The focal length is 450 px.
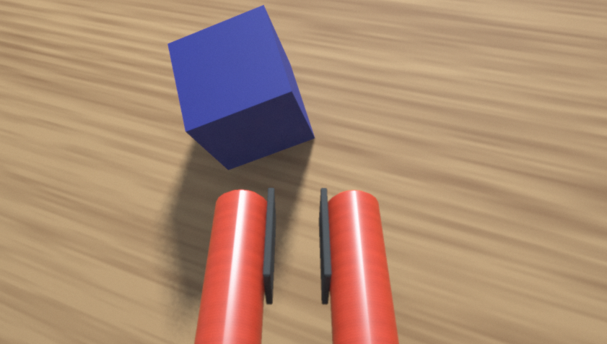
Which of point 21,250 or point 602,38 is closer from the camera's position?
point 602,38

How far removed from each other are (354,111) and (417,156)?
3.0cm

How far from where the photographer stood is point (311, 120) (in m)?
0.18

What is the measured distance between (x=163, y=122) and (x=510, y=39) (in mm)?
143

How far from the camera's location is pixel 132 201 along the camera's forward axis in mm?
184

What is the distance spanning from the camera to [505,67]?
0.548 feet

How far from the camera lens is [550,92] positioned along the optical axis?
0.16 metres

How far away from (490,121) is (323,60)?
0.227 feet

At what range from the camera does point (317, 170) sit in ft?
0.56

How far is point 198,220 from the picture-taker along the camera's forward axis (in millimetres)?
174

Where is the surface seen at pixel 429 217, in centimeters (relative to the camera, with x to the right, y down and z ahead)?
(4.3, 1.5, 15.5)

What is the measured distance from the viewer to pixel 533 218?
14.7 centimetres

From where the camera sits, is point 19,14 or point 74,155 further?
point 19,14

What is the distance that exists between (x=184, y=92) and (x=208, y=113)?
0.01 meters

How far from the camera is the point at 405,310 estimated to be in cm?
14.7

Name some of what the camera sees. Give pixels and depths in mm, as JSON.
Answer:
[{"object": "block", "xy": [239, 89], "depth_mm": 146}]

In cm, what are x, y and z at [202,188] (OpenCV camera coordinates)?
(-4.0, 0.6, 17.8)

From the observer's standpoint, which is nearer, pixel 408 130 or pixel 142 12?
pixel 408 130
